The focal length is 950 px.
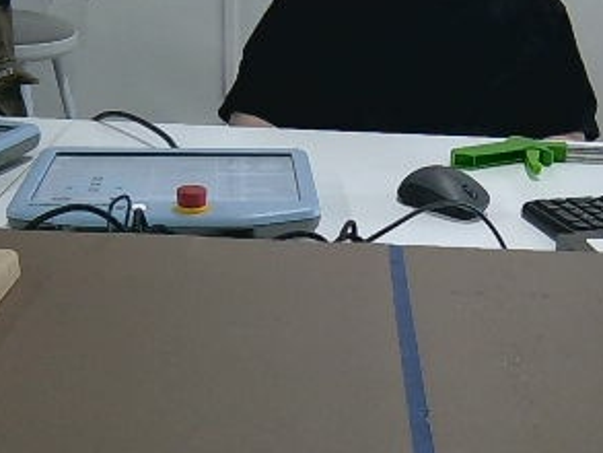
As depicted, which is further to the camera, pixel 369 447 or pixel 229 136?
pixel 229 136

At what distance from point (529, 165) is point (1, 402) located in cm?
85.3

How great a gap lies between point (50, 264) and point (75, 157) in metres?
0.483

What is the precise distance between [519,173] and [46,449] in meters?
0.857

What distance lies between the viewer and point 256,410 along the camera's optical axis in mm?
450

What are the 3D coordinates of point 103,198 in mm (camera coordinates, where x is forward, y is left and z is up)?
(952, 193, 26)

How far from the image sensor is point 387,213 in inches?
40.11

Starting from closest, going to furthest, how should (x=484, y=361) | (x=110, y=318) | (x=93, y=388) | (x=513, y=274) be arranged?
(x=93, y=388) → (x=484, y=361) → (x=110, y=318) → (x=513, y=274)

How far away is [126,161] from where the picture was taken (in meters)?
1.070

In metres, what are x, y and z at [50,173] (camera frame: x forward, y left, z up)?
(1.017, 0.260, 0.053)

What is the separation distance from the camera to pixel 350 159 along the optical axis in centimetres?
119.9

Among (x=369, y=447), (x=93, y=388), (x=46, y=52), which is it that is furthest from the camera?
(x=46, y=52)

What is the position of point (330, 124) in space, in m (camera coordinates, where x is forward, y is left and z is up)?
(1.515, -0.046, 0.159)

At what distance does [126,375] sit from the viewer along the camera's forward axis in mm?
478

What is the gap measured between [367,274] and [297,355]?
119 mm

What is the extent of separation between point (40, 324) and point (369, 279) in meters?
0.201

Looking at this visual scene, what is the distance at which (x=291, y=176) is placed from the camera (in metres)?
1.037

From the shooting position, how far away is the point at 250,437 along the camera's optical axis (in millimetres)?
429

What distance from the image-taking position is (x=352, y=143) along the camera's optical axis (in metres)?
1.273

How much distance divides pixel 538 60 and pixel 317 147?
0.448m

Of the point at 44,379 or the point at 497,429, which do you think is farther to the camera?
the point at 44,379

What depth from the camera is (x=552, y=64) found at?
1.503 metres
